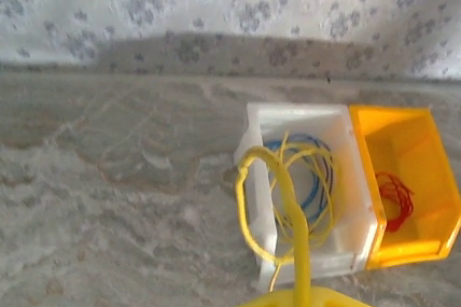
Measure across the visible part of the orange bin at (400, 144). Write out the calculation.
Real size ≈ 18.3 cm
Opposite edges: (401, 108), (418, 261)
Apparent size = √((418 - 401)² + (261 - 108)²) = 154 px
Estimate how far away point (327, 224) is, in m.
0.481
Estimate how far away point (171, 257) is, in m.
0.427
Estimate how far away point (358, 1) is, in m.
0.480
